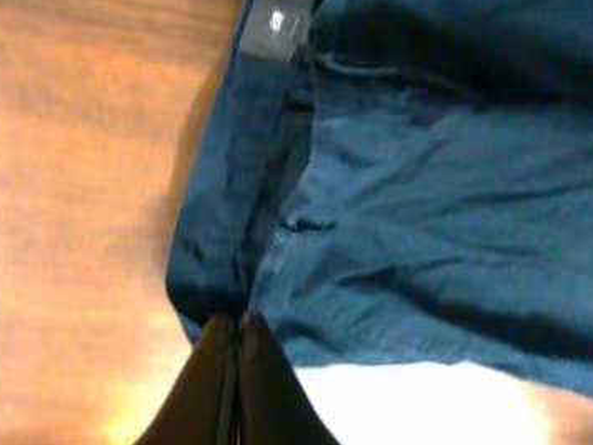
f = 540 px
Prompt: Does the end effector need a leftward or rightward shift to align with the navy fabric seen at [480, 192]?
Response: right

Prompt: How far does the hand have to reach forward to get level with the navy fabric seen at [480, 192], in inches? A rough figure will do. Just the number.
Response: 9

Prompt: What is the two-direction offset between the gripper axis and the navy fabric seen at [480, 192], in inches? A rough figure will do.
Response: right 6, then down 4

